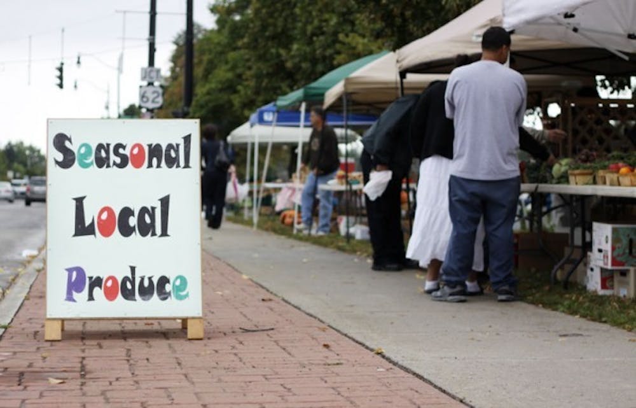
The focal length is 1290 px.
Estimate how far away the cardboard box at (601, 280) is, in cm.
989.1
